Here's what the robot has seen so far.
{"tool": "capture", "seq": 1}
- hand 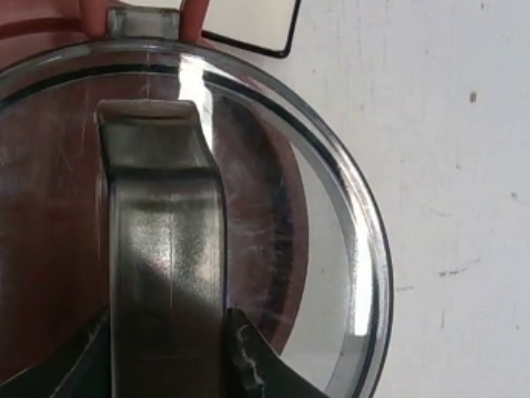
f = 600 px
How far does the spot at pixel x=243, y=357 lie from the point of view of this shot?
around 4.1 inches

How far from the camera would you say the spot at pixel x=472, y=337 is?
around 16.4 inches

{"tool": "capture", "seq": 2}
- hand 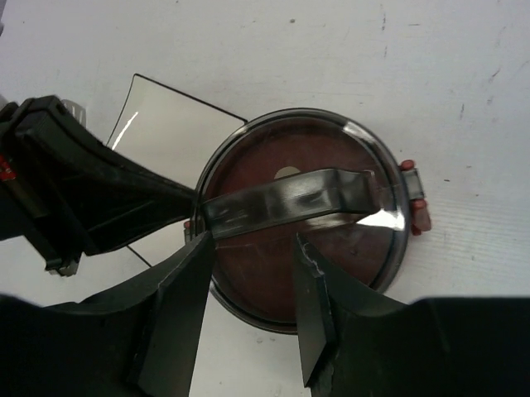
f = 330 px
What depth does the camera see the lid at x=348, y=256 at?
around 7.8 inches

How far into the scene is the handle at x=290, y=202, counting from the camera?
around 6.9 inches

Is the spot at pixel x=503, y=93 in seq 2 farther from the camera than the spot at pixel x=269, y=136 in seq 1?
yes

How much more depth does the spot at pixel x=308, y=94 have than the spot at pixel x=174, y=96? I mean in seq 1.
around 8.0 inches

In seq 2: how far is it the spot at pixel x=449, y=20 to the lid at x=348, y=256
around 11.4 inches

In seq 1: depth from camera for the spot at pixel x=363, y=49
around 14.5 inches

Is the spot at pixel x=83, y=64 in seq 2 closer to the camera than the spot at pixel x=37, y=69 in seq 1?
no

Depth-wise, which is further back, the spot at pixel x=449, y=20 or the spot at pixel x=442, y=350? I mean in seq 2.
the spot at pixel x=449, y=20

